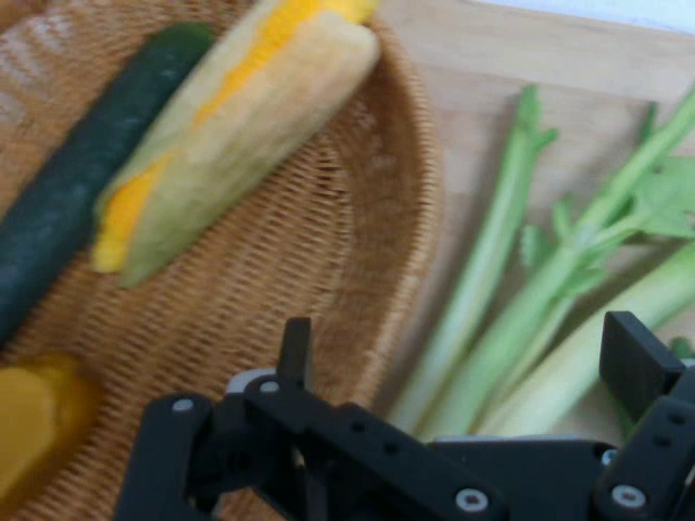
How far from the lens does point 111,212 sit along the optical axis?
31.4 centimetres

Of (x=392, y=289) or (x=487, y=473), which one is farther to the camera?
(x=392, y=289)

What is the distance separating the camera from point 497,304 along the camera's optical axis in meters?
0.325

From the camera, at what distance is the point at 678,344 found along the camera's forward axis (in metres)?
0.295

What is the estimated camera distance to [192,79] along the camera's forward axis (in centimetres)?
29.5

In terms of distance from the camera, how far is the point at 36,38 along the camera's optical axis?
376 millimetres

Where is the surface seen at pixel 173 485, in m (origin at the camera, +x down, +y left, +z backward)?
(0.036, 0.028, -0.104)

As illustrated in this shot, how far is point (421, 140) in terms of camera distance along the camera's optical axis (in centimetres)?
27.7

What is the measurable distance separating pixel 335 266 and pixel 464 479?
0.804 feet

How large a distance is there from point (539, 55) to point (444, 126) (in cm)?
6.7

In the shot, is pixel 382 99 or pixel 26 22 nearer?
pixel 382 99

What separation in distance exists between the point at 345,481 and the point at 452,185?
0.852ft

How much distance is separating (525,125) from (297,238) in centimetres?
13.0

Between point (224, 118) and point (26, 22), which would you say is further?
point (26, 22)

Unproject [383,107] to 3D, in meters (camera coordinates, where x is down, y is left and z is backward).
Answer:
(-0.074, -0.017, -0.320)

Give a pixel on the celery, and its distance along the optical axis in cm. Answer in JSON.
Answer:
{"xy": [538, 325], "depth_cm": 30.8}

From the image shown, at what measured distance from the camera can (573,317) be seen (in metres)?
0.323

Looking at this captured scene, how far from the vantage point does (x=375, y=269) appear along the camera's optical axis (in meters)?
0.321
